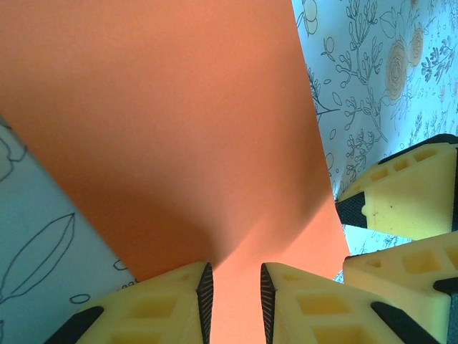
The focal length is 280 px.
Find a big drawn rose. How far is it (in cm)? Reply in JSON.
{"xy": [396, 66], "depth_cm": 18.5}
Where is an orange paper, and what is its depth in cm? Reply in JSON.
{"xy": [167, 111], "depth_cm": 7.6}
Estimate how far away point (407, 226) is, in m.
0.152
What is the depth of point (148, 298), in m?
0.070
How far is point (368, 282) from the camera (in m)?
0.103
